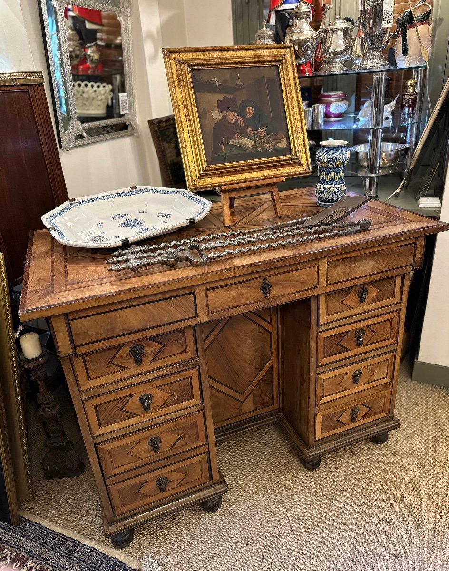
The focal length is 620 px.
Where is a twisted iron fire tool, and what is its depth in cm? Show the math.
Position in the image: (201, 259)
Opposite edges: (108, 268), (370, 224)
Apparent span = √((370 − 108)² + (268 − 224)²) = 266 px
True span ≈ 70.8 cm
Distance = focal length × true span / apparent span = 620 × 70.8 / 266 = 165.0 cm
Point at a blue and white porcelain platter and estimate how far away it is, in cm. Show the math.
Position in the image: (123, 215)
Opposite edges: (46, 225), (210, 203)
Apparent span = √((210 − 46)² + (225 − 203)²) = 165 px
True span ≈ 49.2 cm
Distance = focal length × true span / apparent span = 620 × 49.2 / 165 = 184.9 cm
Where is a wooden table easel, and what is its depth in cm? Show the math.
Position in the image: (249, 190)
Opposite edges: (221, 201), (285, 180)
Apparent span = √((285 − 221)² + (201 − 180)²) = 67 px
True span ≈ 19.9 cm
Distance = focal length × true span / apparent span = 620 × 19.9 / 67 = 184.1 cm
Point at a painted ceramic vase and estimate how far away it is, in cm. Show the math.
Position in the image: (331, 172)
Opposite edges: (326, 205), (335, 140)
Apparent span = √((335 − 326)² + (205 − 140)²) = 66 px
True span ≈ 20.2 cm
Distance = focal length × true span / apparent span = 620 × 20.2 / 66 = 189.8 cm
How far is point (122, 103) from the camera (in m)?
2.424
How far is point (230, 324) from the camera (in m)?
1.985
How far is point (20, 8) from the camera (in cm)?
197.4
